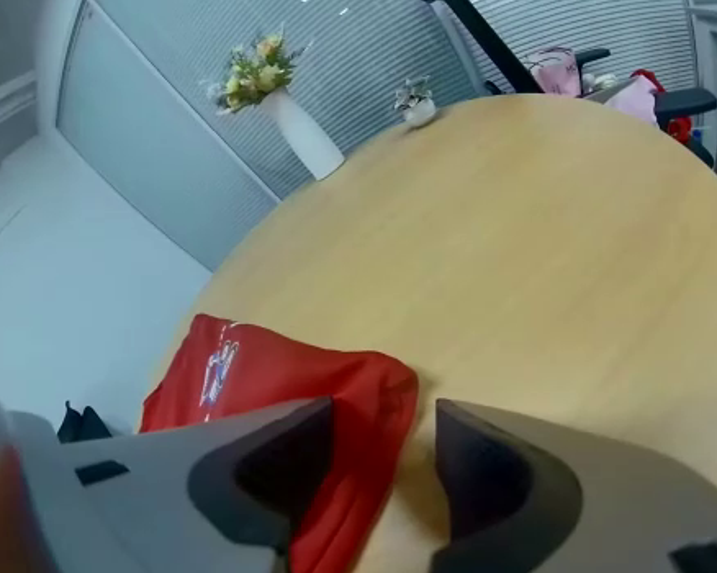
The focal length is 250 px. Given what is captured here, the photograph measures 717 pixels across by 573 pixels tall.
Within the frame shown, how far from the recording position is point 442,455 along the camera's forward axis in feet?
0.272

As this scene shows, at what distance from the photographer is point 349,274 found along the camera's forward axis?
8.87 inches

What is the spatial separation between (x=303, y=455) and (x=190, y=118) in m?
1.495

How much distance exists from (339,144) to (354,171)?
679 mm

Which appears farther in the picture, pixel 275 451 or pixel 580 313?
pixel 580 313

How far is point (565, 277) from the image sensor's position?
0.323ft

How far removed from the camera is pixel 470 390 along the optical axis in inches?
3.96

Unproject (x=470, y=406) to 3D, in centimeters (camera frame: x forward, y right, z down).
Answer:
(8.2, 4.1, 4.6)

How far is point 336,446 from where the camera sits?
0.100 meters

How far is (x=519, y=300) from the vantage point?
11.0cm

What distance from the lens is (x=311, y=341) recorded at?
0.200 meters

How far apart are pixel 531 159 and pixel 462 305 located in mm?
152

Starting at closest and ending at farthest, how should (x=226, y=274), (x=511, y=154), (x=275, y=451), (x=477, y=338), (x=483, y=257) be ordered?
(x=275, y=451), (x=477, y=338), (x=483, y=257), (x=511, y=154), (x=226, y=274)

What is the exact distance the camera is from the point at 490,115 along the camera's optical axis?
0.877 ft

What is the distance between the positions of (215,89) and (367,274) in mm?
577

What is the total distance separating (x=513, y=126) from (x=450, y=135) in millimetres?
98

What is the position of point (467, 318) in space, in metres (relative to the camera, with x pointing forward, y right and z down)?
(0.124, 0.058, 0.018)

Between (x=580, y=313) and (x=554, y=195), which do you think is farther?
(x=554, y=195)

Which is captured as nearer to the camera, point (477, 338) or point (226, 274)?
point (477, 338)

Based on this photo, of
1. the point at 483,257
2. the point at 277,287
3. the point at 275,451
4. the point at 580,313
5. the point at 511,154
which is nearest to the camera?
the point at 275,451

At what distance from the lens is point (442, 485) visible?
0.277 ft

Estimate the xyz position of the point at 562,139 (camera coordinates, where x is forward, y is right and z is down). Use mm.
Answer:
(154, 177, -131)

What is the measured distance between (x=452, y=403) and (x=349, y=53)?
1.102 metres
